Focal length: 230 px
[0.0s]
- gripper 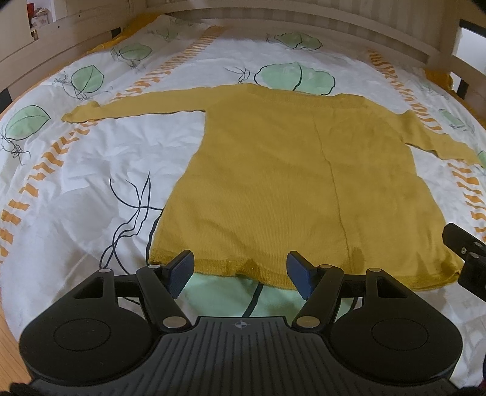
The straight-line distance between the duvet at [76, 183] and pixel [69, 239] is 10.8 cm.
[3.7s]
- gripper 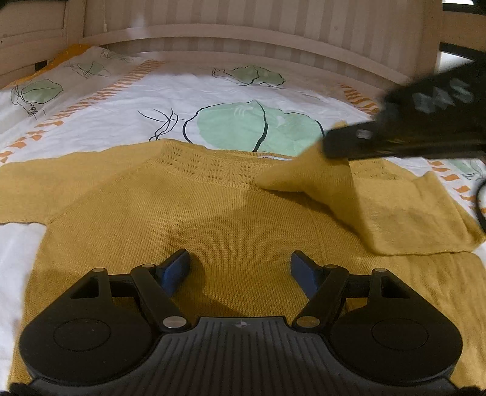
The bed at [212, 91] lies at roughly 52.1 cm from the camera.
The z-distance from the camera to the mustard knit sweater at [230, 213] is 17.0 cm.
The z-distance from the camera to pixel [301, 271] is 11.5 cm.
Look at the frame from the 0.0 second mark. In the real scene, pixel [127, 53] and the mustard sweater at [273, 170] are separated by 78.5 cm, point to point.
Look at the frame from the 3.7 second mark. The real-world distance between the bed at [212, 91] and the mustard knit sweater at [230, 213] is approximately 46.0 cm.
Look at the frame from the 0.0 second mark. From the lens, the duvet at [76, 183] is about 24.4 cm away.
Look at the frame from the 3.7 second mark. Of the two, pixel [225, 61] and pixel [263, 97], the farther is pixel [225, 61].
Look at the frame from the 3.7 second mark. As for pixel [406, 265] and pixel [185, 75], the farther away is pixel [185, 75].
